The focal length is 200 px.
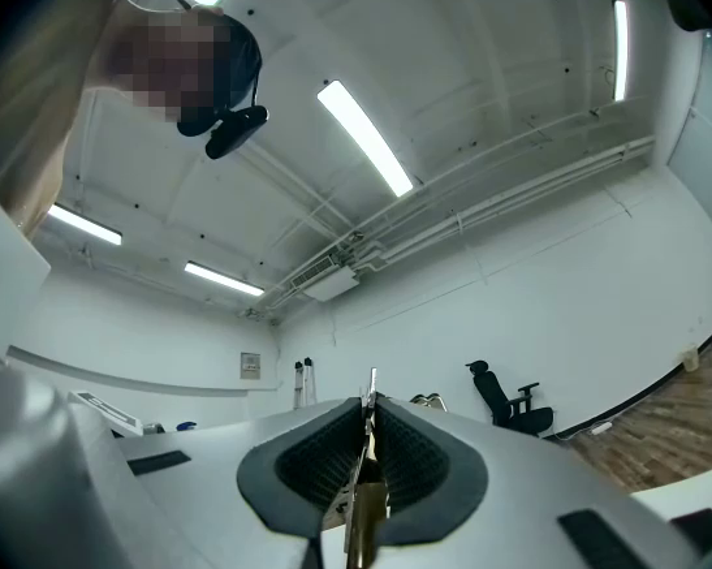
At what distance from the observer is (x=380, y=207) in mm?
2799

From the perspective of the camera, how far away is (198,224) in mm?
2316

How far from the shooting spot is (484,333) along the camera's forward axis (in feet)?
6.577

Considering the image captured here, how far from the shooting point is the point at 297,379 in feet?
10.890

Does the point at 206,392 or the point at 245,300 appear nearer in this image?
the point at 206,392

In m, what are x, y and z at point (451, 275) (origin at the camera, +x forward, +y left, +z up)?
(2.525, -1.299, 0.138)

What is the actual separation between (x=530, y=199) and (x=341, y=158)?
2402 mm

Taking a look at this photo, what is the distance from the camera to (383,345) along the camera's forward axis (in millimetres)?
2748

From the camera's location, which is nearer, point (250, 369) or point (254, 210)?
point (254, 210)

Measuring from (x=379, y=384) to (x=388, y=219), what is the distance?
2.358m

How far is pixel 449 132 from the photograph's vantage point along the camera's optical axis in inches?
81.73

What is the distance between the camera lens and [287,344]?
13.250 feet

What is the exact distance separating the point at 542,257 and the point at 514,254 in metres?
0.349

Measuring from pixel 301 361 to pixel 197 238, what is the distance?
2.747 m

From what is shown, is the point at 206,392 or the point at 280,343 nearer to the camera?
the point at 206,392

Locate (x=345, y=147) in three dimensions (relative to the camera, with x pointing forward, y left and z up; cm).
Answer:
(206.8, 14.0, 158.9)

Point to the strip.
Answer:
(365, 508)

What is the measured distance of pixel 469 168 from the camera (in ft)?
7.476
